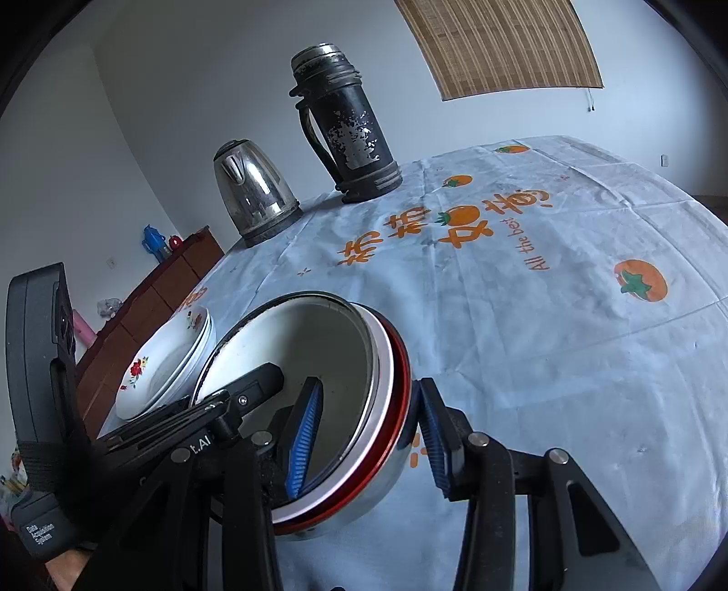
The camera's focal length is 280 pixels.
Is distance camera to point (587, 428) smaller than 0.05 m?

No.

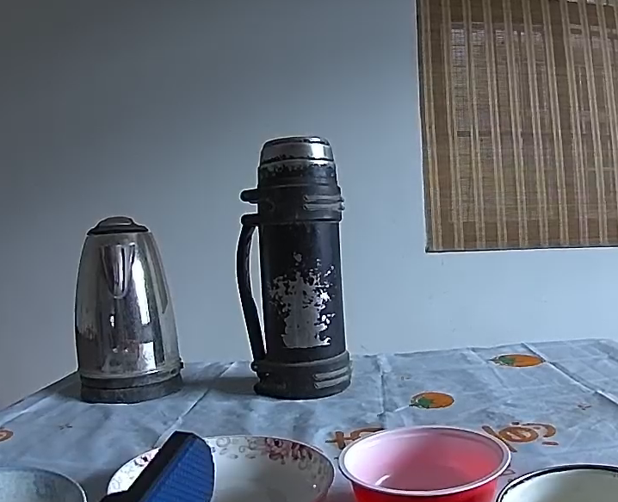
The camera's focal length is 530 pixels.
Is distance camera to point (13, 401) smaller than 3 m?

Yes.

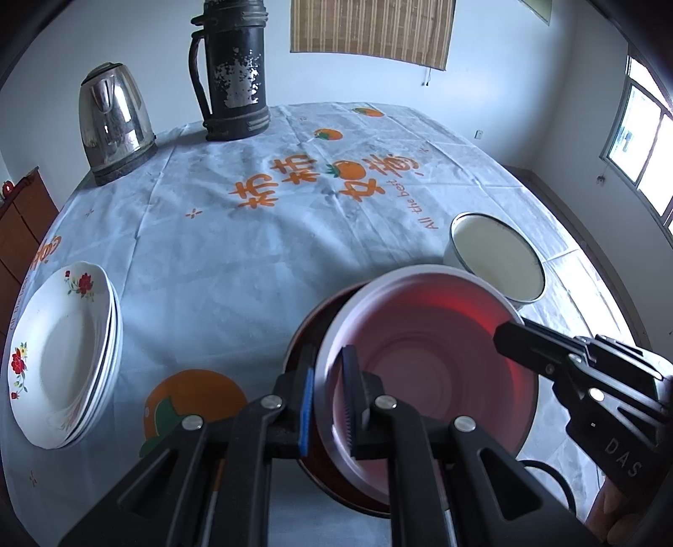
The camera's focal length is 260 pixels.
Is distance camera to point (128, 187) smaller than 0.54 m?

Yes.

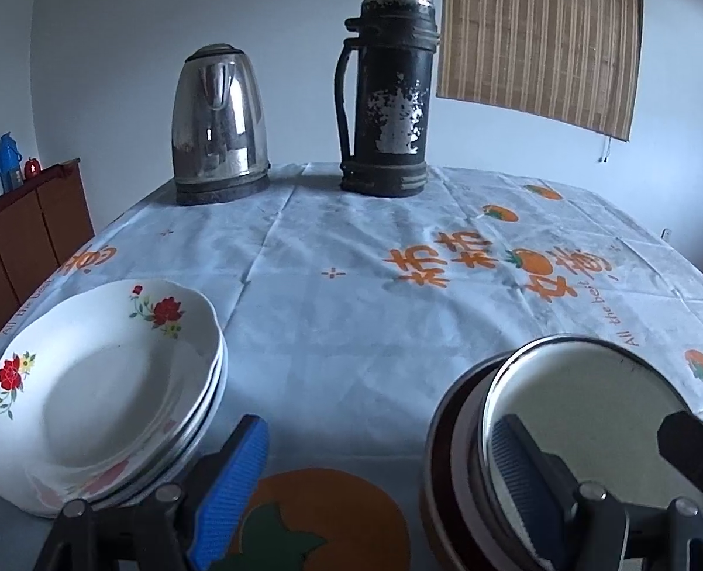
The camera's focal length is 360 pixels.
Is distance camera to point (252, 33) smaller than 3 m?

Yes.

